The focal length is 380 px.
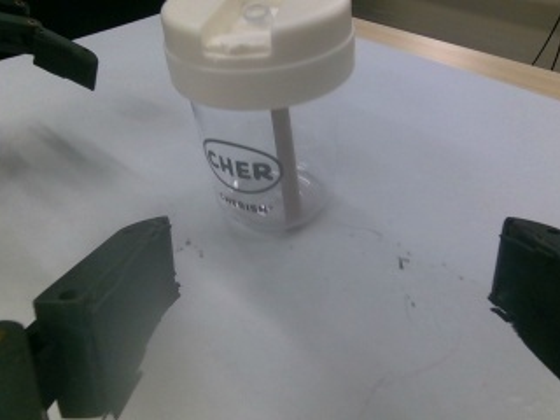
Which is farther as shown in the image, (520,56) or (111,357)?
(520,56)

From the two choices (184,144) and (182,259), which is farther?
(184,144)

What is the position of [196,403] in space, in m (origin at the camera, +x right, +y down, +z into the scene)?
(-0.033, 0.078, 0.155)

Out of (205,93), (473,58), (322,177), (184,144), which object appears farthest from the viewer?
(473,58)

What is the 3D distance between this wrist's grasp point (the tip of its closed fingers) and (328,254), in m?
0.095

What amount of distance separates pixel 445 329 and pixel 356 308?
41 mm

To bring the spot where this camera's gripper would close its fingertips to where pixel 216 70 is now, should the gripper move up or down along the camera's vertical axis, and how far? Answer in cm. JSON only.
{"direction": "up", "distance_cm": 5.8}

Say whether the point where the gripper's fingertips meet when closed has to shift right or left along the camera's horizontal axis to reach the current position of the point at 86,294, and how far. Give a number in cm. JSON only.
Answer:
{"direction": "left", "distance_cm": 4.6}

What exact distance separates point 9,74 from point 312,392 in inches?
17.21

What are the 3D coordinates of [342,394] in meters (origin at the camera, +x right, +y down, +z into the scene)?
(0.025, 0.075, 0.152)

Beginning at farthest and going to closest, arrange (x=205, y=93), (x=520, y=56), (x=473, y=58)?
(x=520, y=56), (x=473, y=58), (x=205, y=93)

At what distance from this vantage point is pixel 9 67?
16.29 inches

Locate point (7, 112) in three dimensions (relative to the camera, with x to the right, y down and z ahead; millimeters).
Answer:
(-237, -85, 342)

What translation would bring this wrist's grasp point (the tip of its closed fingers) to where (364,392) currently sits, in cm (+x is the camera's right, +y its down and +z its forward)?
(2.0, 6.8, 4.0)

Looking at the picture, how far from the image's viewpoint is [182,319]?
183 millimetres

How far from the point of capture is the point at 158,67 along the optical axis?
391 mm

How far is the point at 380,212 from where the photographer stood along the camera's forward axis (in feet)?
0.734

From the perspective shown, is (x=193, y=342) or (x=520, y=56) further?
(x=520, y=56)

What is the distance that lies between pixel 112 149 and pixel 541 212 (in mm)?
292

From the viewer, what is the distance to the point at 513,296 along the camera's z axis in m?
0.085

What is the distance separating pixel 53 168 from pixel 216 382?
20.5 cm

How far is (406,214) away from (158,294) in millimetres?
171

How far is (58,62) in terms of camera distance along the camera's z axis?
24.7 centimetres

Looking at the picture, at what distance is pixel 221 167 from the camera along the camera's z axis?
190mm

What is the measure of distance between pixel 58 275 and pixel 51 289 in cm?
16.2

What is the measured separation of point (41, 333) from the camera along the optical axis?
0.064 meters

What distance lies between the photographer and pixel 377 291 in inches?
7.31
